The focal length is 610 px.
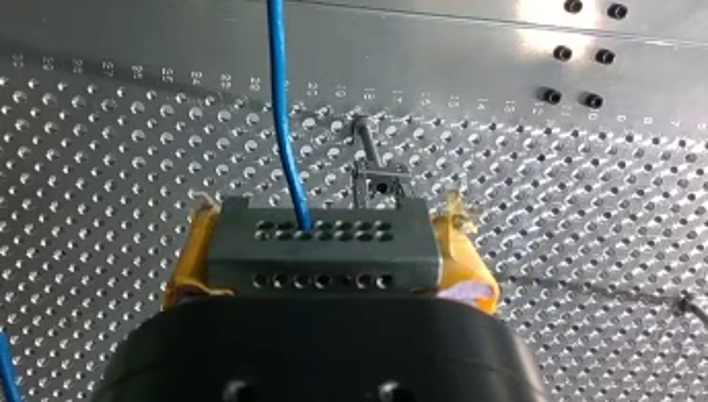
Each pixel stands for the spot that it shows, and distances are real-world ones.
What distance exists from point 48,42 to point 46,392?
29.2 centimetres

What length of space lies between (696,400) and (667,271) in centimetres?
13.7

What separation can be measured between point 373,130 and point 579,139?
5.85 inches

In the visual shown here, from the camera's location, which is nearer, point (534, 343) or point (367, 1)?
point (367, 1)

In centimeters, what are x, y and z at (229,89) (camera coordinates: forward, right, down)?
(42.3, -8.7, -7.7)

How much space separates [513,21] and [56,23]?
304 mm

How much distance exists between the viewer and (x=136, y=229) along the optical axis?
0.46m

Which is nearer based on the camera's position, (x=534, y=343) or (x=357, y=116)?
(x=357, y=116)

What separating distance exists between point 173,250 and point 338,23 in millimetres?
210

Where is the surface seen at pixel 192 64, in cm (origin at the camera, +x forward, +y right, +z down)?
(41.5, -11.0, -9.3)

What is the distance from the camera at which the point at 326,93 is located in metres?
0.43

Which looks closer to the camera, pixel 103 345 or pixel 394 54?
pixel 394 54

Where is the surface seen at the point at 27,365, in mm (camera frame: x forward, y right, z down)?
(498, -269, 136)

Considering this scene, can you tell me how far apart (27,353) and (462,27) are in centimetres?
42.3

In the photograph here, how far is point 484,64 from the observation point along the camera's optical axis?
0.43m

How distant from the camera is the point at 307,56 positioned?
0.42 metres

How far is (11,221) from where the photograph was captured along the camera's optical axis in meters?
0.45

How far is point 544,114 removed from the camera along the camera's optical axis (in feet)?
1.46

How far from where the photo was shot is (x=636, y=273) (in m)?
0.50

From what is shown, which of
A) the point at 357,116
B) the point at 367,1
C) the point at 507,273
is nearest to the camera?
the point at 367,1

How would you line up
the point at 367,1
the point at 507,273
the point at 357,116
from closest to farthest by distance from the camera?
the point at 367,1 → the point at 357,116 → the point at 507,273

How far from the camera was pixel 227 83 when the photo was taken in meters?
0.42

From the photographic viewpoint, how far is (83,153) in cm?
43.4
